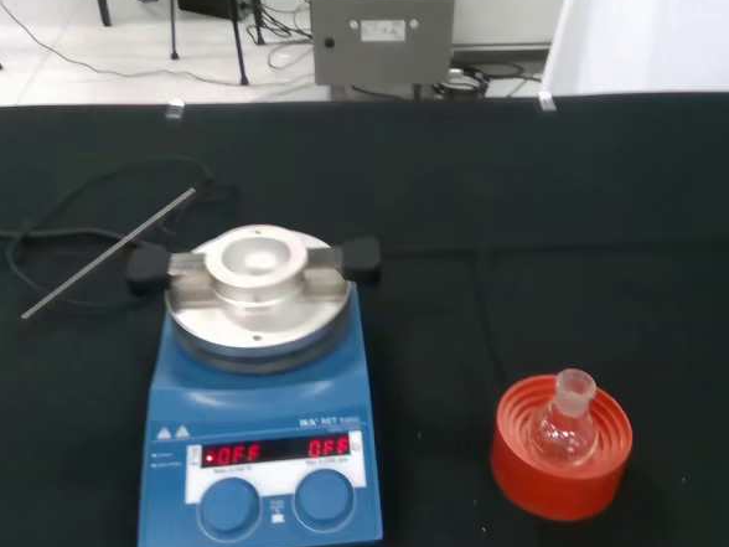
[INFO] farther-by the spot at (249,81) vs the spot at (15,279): 191.4 centimeters.
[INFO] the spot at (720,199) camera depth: 84.7 centimeters.
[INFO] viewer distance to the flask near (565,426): 52.1 centimeters.
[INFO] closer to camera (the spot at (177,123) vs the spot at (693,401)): The spot at (693,401).
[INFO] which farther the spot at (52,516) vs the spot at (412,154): The spot at (412,154).
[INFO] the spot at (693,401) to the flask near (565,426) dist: 16.2 centimeters.
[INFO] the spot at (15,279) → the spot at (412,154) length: 45.9 centimeters.
